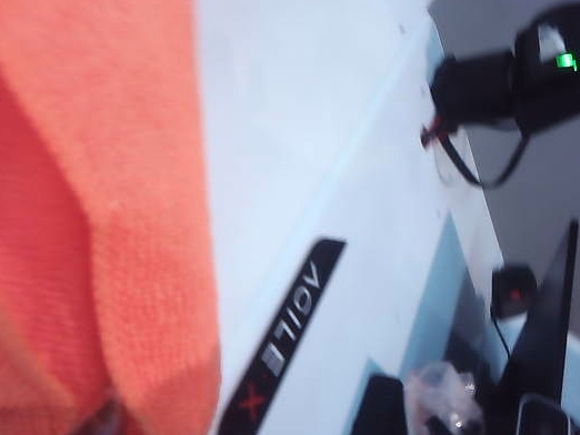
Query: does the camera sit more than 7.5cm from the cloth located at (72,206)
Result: Yep
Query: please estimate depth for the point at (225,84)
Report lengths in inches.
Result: About 8.0in
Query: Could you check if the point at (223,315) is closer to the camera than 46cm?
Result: Yep
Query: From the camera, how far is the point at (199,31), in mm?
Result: About 193mm
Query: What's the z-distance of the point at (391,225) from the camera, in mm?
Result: About 352mm
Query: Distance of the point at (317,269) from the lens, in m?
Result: About 0.267m
